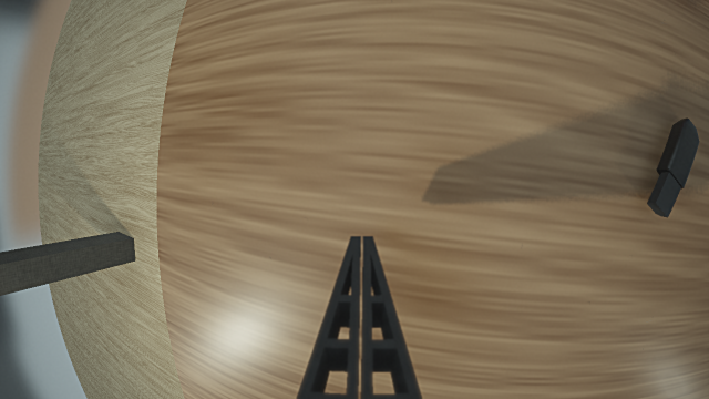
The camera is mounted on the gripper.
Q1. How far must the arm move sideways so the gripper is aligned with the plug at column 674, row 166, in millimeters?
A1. 144 mm right

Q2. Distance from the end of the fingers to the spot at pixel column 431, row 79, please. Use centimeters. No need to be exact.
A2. 8 cm

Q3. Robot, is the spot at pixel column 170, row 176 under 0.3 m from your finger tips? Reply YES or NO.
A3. YES

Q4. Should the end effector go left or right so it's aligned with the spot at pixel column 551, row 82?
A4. Right

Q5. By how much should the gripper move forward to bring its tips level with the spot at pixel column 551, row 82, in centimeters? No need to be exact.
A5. 4 cm

